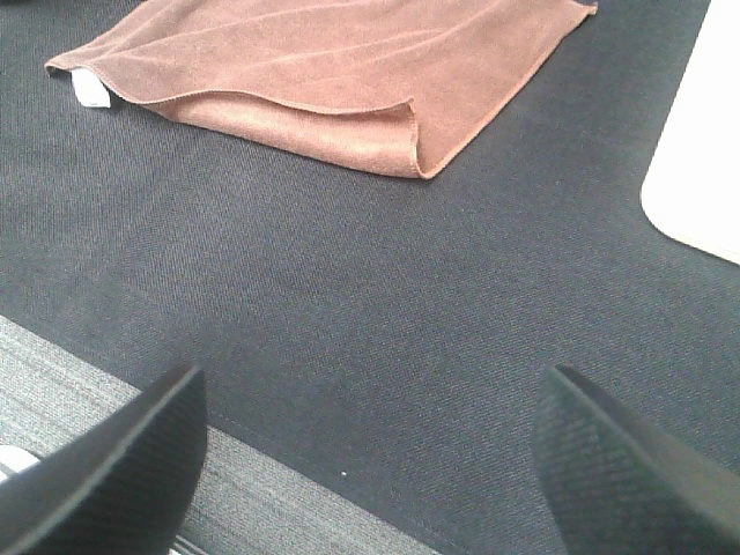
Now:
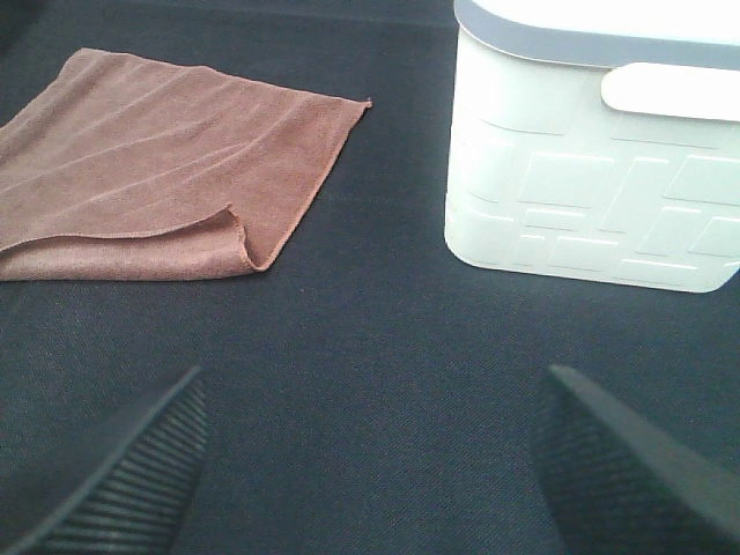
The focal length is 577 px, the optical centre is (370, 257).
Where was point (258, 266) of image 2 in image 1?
[424, 172]
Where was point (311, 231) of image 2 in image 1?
[489, 148]
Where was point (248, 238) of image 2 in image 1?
[420, 139]
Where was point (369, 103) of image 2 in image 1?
[593, 9]
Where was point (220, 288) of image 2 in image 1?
[381, 185]
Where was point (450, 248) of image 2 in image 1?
[643, 206]
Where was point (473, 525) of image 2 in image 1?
hidden
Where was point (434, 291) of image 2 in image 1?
[608, 250]
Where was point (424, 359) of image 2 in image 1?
[576, 321]
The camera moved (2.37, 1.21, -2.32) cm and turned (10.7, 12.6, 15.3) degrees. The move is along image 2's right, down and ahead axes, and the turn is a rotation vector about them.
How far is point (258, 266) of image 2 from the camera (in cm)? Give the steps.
Same point in image 1: (424, 172)
Lens distortion: small
With the camera's turn undone = (424, 172) rotated by (-10.7, -12.6, -15.3) degrees = (288, 285)
Disparity in x = 288 - 258 = 30 px
Pixels from centre = 288 - 370 = -82 px
Depth = (focal length * move right - pixels from centre * move ahead) / disparity = (577 * 2.37 - (-82) * (-2.32)) / 30 = (1367.49 - 190.24) / 30 = 1177.25 / 30 = 39.2 cm
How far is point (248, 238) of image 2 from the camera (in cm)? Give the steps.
Same point in image 1: (420, 139)
Lens distortion: small
With the camera's turn undone = (420, 139) rotated by (-10.7, -12.6, -15.3) degrees = (276, 255)
Disparity in x = 276 - 248 = 28 px
Pixels from centre = 276 - 370 = -94 px
Depth = (focal length * move right - pixels from centre * move ahead) / disparity = (577 * 2.37 - (-94) * (-2.32)) / 28 = (1367.49 - 218.08) / 28 = 1149.41 / 28 = 41.1 cm
